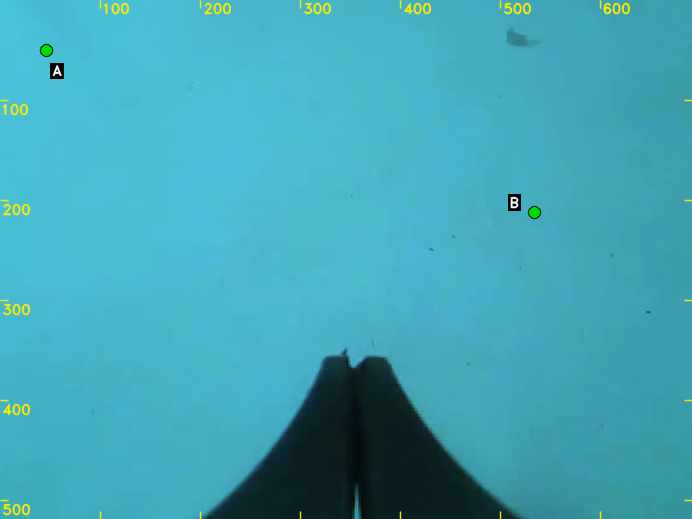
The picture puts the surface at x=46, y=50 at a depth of 21.1in.
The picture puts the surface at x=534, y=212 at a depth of 13.2in.
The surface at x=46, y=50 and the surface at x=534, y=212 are 17.8in apart.
